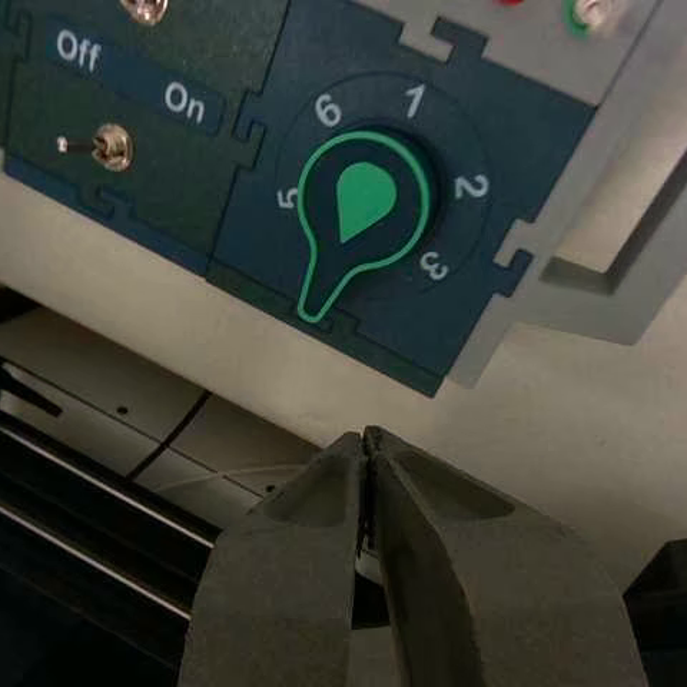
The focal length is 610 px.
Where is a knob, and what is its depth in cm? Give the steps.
Pixel: (365, 208)
Edge pixels: (301, 226), (428, 226)
Span in the image = 428 − 301 = 127 px
Real span ≈ 4.0 cm
Distance = focal length × real span ÷ span in the image = 610 × 4.0 ÷ 127 = 19.2 cm
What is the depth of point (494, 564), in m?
0.08
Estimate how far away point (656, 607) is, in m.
0.21
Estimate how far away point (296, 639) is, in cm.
6.9
